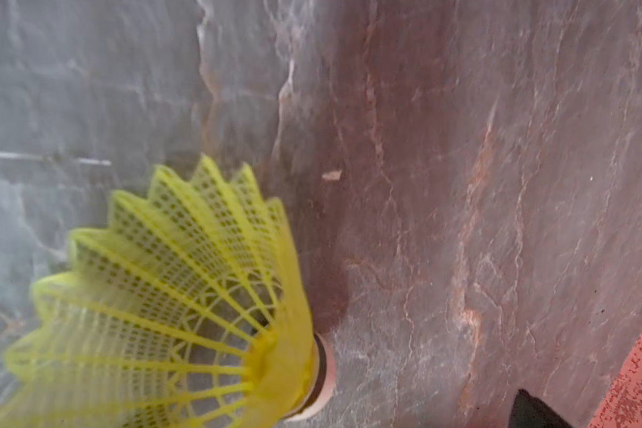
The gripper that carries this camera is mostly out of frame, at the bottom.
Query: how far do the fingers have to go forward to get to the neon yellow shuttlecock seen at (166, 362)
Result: 0.012 m.
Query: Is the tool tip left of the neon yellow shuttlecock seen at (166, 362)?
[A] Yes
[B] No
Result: [B]
